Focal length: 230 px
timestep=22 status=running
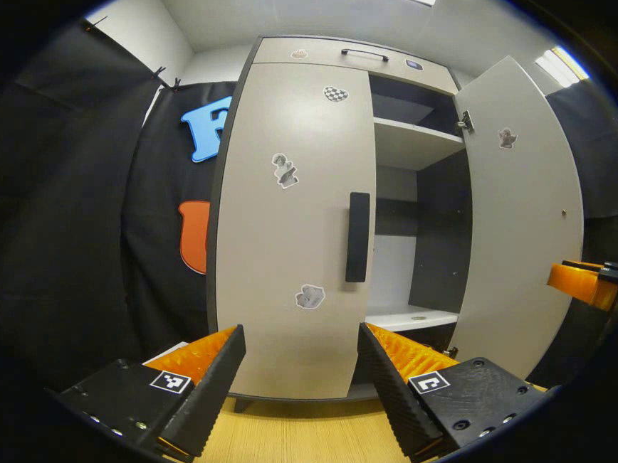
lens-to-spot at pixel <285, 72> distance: 34.8 cm
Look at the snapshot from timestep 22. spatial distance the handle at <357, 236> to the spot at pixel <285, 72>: 38.9 cm
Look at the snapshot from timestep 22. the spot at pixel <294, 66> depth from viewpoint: 35.1 cm
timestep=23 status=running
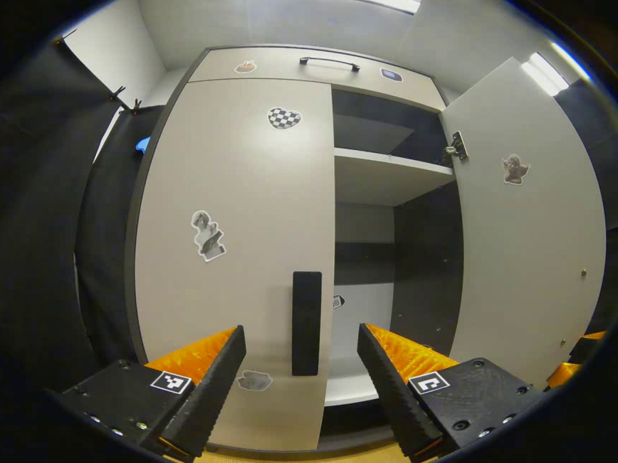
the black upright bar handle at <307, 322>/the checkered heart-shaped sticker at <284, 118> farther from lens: The checkered heart-shaped sticker
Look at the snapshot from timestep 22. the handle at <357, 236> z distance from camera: 31.8 cm
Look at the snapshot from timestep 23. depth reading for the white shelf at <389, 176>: 37.2 cm
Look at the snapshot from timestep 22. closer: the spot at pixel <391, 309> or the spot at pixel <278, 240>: The spot at pixel <278, 240>
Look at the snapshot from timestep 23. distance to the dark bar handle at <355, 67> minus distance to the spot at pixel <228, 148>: 6.1 cm
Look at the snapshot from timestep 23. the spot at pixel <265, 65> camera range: 29.5 cm
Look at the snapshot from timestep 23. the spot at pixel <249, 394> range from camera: 21.9 cm
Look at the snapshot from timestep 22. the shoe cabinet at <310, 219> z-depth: 34.6 cm
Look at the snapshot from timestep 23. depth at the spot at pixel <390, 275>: 56.2 cm
